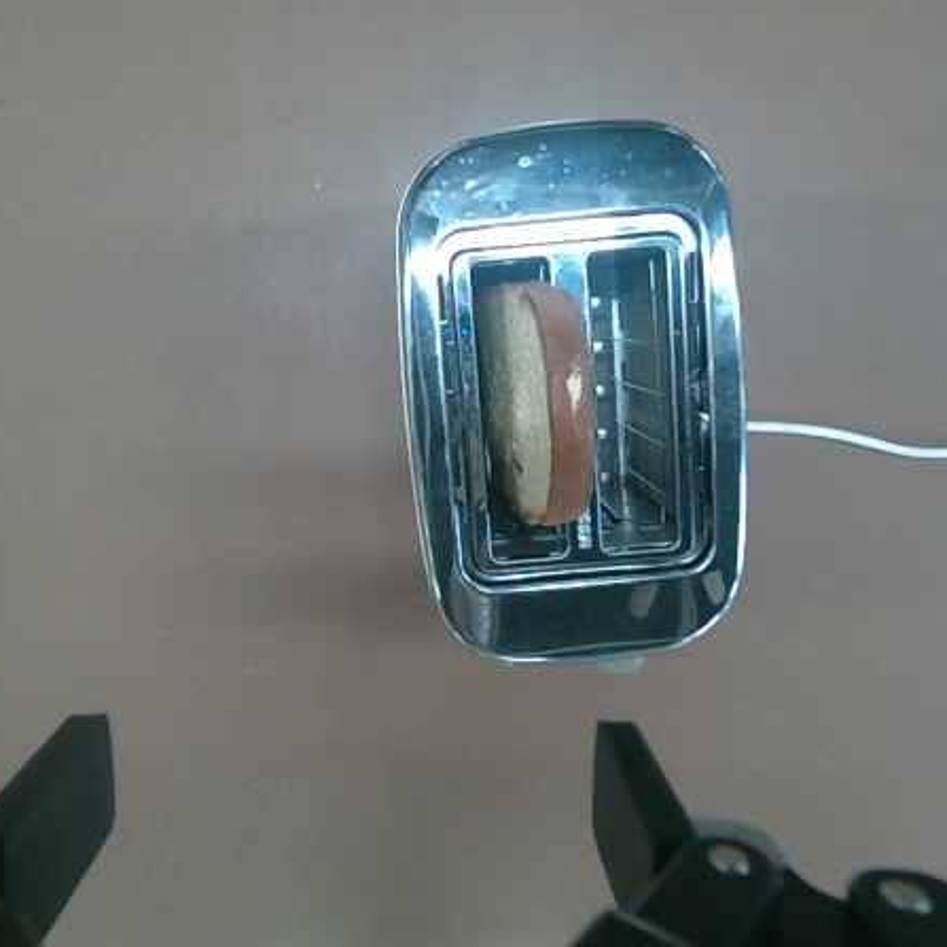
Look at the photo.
With depth held fixed, what translation aligns the gripper with the bread @ <530, 331>? A rough figure will do. right 2 in, up 3 in
Give the two-axis move, ignoring depth, that centers the gripper on the toaster @ <606, 210>. A rough figure will do. right 4 in, up 5 in
What distance along the pointing axis separates the jaws from the bread @ <530, 331>? A rough figure will do. 7 in
